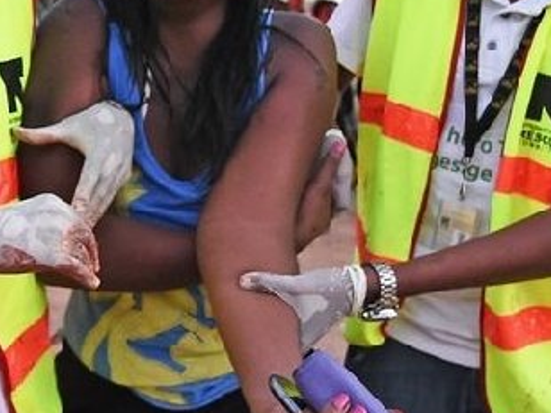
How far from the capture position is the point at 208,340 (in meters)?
1.92

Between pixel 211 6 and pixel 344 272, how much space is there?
56 cm

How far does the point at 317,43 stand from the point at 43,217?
743 mm

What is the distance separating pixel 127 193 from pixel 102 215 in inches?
3.3

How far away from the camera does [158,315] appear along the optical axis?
190cm

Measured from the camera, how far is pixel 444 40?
2047 millimetres

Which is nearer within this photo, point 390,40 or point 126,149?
point 126,149

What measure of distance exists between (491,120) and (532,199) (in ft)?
0.57

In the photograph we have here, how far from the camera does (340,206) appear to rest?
6.65 ft

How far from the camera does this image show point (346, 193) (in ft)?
6.65

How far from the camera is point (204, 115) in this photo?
186cm

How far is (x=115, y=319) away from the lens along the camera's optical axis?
194 cm

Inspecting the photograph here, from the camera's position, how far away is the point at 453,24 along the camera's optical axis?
6.71 feet

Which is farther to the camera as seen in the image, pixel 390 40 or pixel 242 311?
pixel 390 40

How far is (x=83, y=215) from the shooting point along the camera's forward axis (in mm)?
1673

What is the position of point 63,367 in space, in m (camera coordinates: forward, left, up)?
(2.09, 0.44, -0.33)

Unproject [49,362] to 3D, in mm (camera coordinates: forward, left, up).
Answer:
(1806, 406, -280)

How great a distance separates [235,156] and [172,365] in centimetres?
42

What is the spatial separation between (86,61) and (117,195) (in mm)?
246

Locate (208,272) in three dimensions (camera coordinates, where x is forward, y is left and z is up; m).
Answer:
(1.76, 0.12, -0.11)
